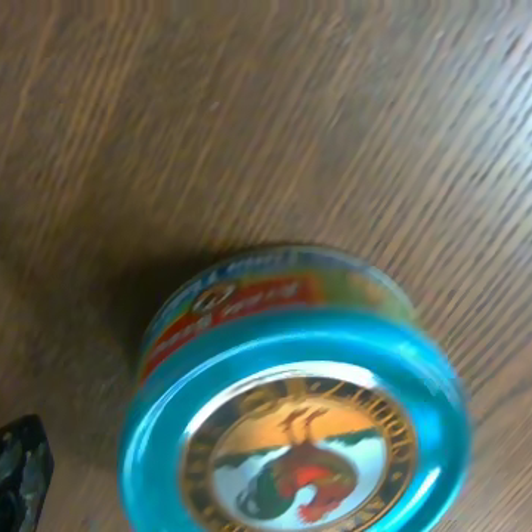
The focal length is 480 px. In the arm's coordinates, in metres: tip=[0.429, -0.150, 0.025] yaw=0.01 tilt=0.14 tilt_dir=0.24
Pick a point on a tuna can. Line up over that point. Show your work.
Tuna can: pixel (297, 429)
Where the gripper would land: (300, 439)
Offset right in the picture ≈ -0.001 m
Offset up in the picture ≈ 0.002 m
Picture right, in the arm's axes = (cos(yaw), sin(yaw)) = (cos(0.01), sin(0.01)) = (1.000, 0.010)
Picture up, in the arm's axes = (-sin(yaw), cos(yaw)) = (-0.010, 1.000)
Move = offset right * picture right + offset up * picture up = -0.001 * (1.000, 0.010) + 0.002 * (-0.010, 1.000) = (-0.001, 0.002) m
New position = tip + move = (0.429, -0.150) + (-0.001, 0.002) = (0.428, -0.148) m
Distance to move = sqrt((-0.001)^2 + 0.002^2) = 0.002 m
Lined up to begin with (within 0.02 m)? 0.002 < 0.02, so yes
